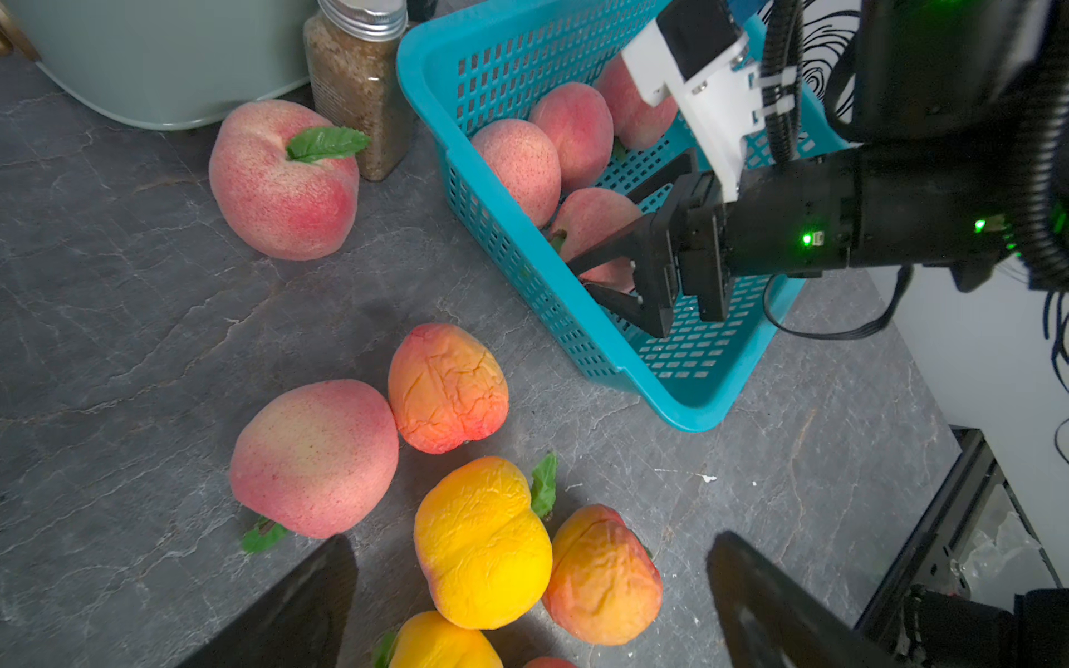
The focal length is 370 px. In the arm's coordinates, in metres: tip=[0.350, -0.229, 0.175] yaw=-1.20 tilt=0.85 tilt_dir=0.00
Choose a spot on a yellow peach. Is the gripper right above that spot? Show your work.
Yellow peach: pixel (482, 544)
Going straight down, the gripper lands at: (449, 506)
Offset right in the image ≈ 0.015 m
Offset up in the image ≈ -0.016 m
Image right, in the arm's axes = (cos(yaw), sin(yaw)) = (cos(-1.20), sin(-1.20)) = (0.362, -0.932)
Image up, in the arm's axes = (-sin(yaw), cos(yaw)) = (0.932, 0.362)
Move = offset right × image right + offset up × image up = 0.015 × (0.362, -0.932) + (-0.016) × (0.932, 0.362) = (-0.009, -0.020) m
New position = tip + move = (0.350, -0.229) + (-0.009, -0.020) = (0.341, -0.249) m
Distance to move = √((-0.009)² + (-0.020)²) = 0.022 m
Lined up (within 0.02 m)? 0.022 ≥ 0.02, so no
